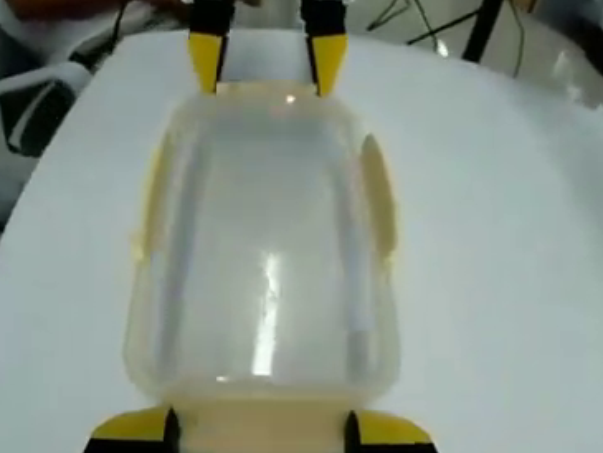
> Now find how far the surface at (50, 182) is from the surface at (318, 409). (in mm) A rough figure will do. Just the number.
248
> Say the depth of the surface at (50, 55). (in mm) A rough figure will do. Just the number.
509
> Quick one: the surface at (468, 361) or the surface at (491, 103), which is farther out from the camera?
surface at (491, 103)
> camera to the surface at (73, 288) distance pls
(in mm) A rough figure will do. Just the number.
176
